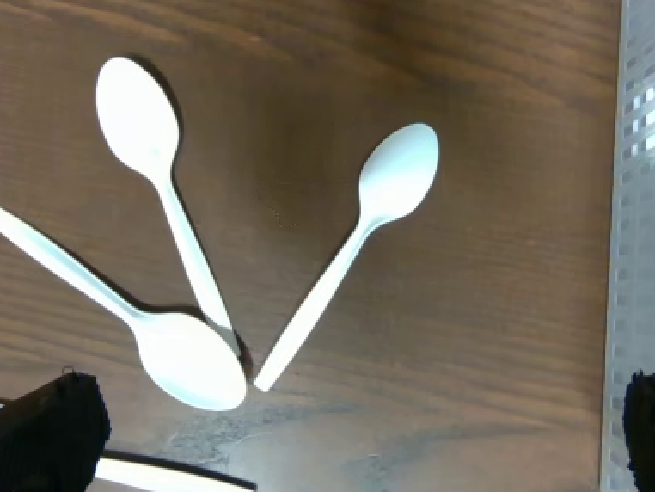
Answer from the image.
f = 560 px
**If I pad the canvas so the white handle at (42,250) ends up centred, which side needs the extra padding, left or right?**
left

**If the gripper swept sideways toward the white handle, which of its sides, right or left, would the gripper reach last, as seen from the camera?**
left

